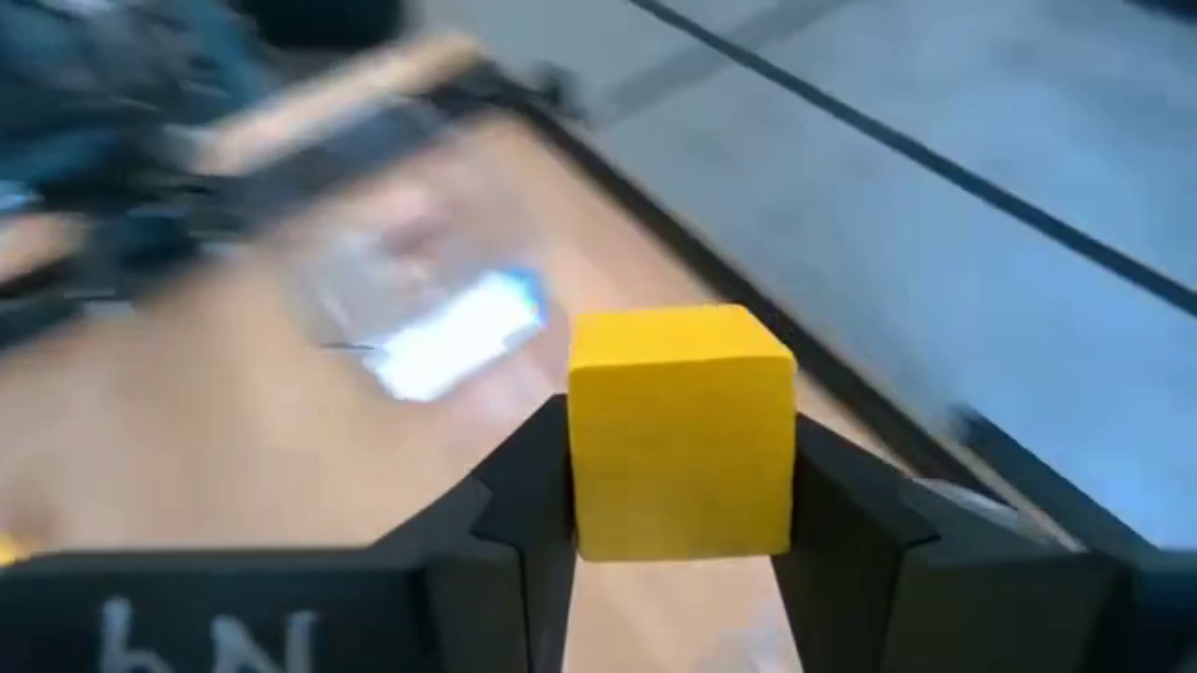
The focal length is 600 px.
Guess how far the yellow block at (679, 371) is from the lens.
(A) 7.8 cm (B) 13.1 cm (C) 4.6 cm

A

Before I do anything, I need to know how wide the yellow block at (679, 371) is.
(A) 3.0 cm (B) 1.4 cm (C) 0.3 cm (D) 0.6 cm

A

